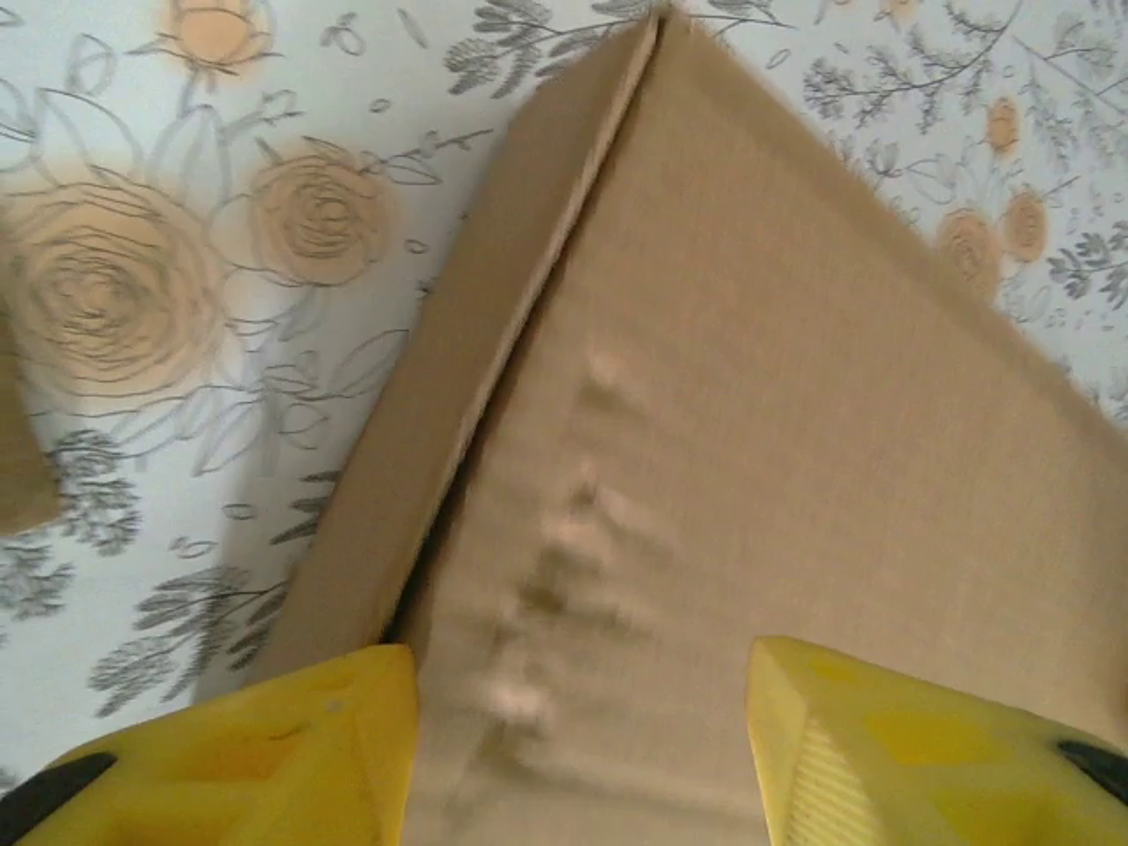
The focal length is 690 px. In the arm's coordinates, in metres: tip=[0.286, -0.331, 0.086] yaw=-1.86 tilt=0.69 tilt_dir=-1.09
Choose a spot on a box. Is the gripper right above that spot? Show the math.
Box: at (762, 423)
Spot straight below the gripper: (517, 637)
Offset right in the picture ≈ 0.050 m
Offset up in the picture ≈ 0.034 m
Picture right, in the arm's axes = (cos(yaw), sin(yaw)) = (cos(-1.86), sin(-1.86)) = (-0.285, -0.958)
Picture up, in the arm's axes = (-sin(yaw), cos(yaw)) = (0.958, -0.285)
Move = offset right × picture right + offset up × picture up = 0.050 × (-0.285, -0.958) + 0.034 × (0.958, -0.285) = (0.018, -0.058) m
Goal = tip + move = (0.286, -0.331) + (0.018, -0.058) = (0.304, -0.389) m
Length of the move = √(0.018² + (-0.058)²) = 0.061 m
Lined up (within 0.02 m)? 0.061 ≥ 0.02, so no
